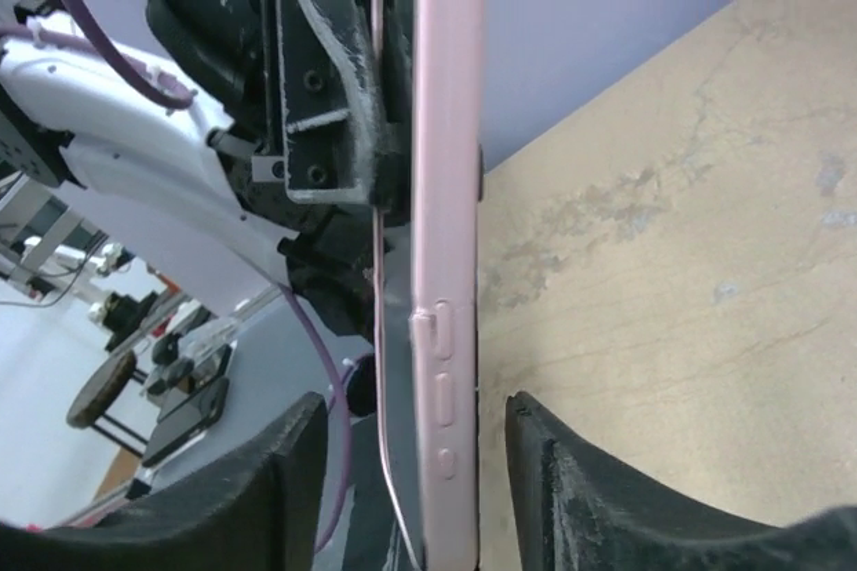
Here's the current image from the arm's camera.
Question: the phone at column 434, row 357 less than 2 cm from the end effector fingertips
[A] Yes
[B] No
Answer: [B] No

